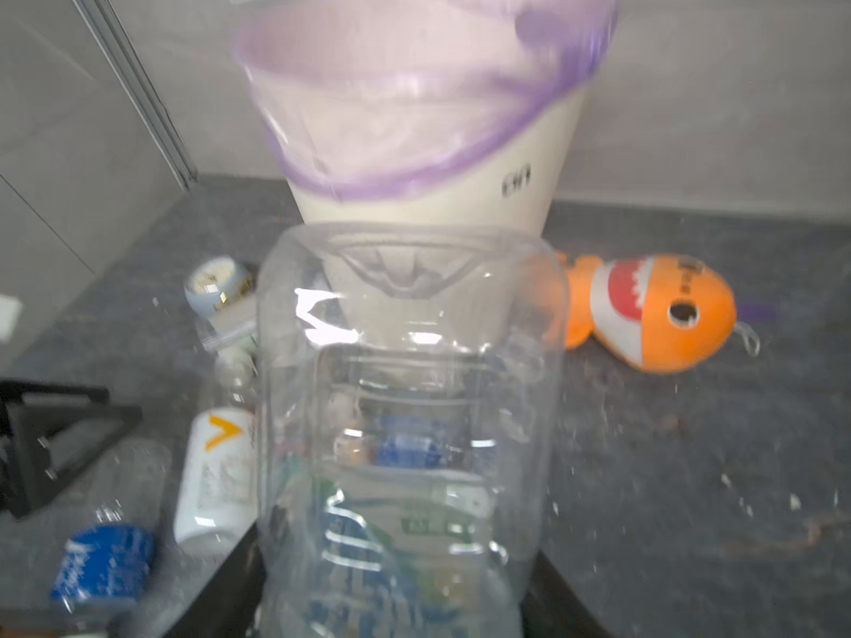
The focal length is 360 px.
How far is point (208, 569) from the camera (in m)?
0.331
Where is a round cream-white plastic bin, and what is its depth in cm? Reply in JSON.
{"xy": [504, 191], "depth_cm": 23.5}
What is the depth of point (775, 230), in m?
0.487
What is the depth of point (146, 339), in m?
0.512
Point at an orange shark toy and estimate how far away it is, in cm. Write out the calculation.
Location: (654, 306)
Edges: (651, 256), (651, 372)
Span in the image = 372 - 256 = 116 px
Real span ~ 10.8 cm
Distance = focal length * real span / span in the image = 360 * 10.8 / 116 = 33.5 cm
